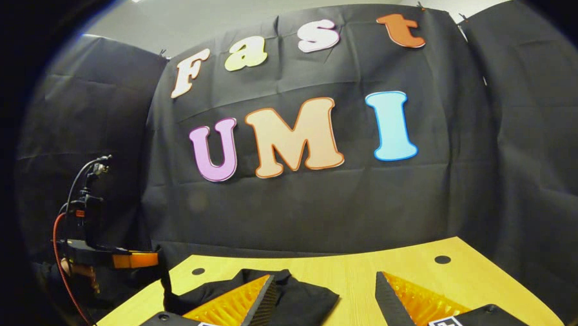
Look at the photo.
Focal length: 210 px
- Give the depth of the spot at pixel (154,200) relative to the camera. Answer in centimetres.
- Roughly 95.7 cm
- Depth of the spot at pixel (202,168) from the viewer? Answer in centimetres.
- Roughly 92.6 cm
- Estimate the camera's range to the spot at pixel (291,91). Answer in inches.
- Roughly 32.8 in
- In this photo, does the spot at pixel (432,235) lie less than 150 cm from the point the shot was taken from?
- Yes
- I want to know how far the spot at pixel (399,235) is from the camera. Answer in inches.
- Roughly 25.8 in
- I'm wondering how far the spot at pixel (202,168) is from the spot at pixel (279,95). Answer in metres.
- Roughly 0.493 m
